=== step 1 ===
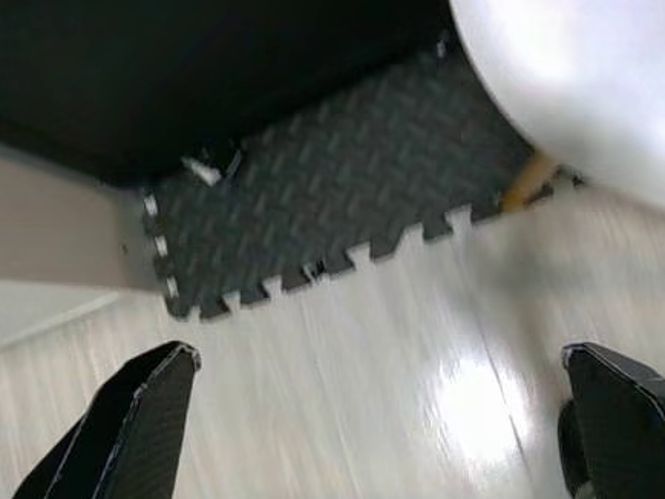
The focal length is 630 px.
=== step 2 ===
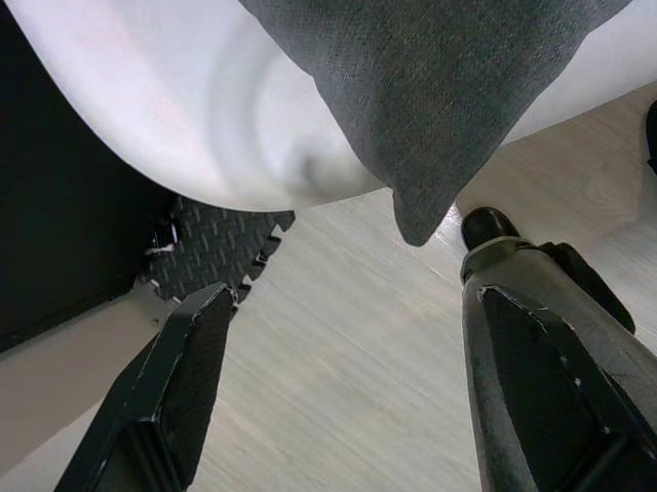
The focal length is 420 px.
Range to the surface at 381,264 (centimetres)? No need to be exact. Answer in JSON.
{"result_cm": 65}

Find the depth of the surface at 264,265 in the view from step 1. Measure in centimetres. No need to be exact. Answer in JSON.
{"result_cm": 68}

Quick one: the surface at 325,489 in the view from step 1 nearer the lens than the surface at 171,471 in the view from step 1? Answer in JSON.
{"result": false}

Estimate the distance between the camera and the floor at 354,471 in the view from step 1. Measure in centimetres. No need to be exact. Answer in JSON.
{"result_cm": 66}

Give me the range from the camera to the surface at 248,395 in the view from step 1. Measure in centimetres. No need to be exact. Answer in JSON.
{"result_cm": 71}

